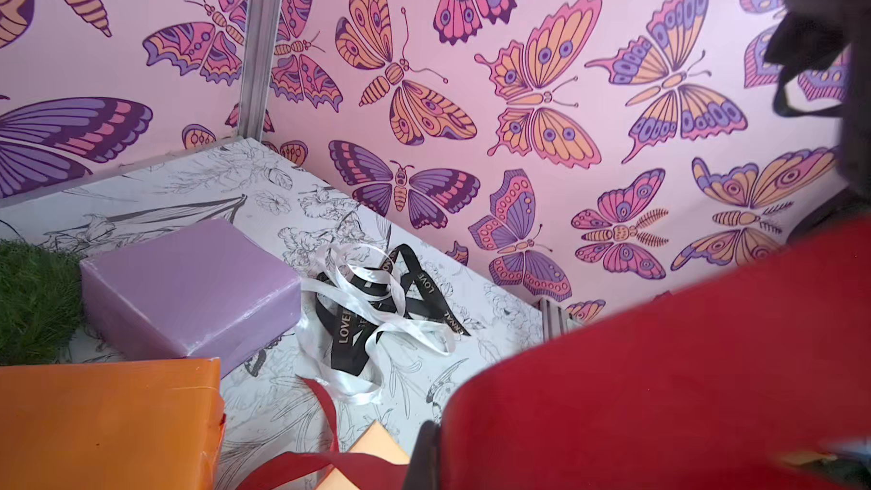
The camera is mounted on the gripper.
What is the fingertip distance to the lilac box located at (189,293)? (Unit: mm) No need to be exact. Number only.

309

Given the gripper's current pointing direction, how far ahead of the fingertips is the orange box located at (109,433)? (Unit: mm) No need to be exact. Number only.

75

How far to the left or right of where the gripper is pointing is the orange box located at (109,433)? (Unit: mm) No need to be exact. Number only. Use signs: + is right.

-214

